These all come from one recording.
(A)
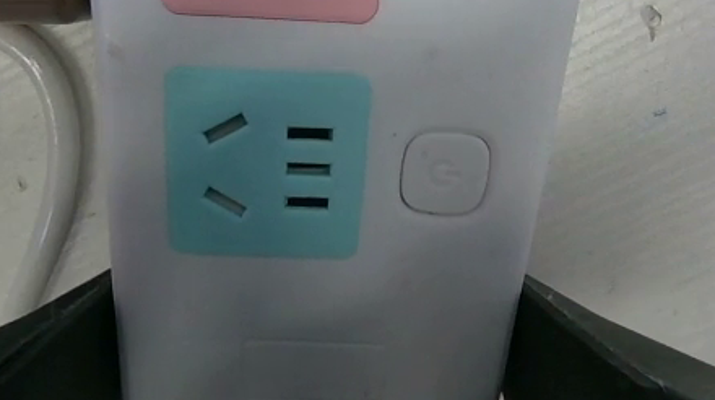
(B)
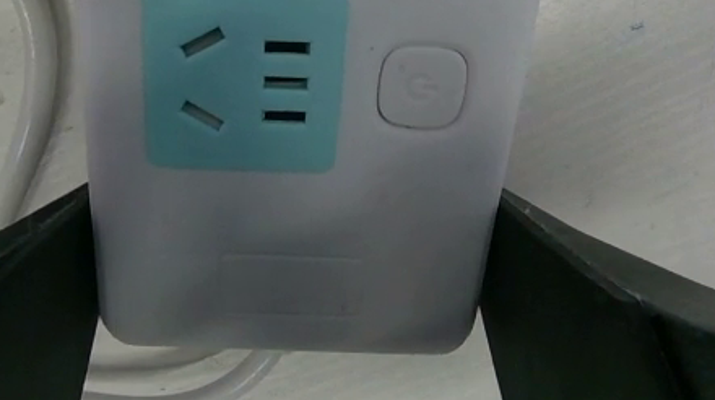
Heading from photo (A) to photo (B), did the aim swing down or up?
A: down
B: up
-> A
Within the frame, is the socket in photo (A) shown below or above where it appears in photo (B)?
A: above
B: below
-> B
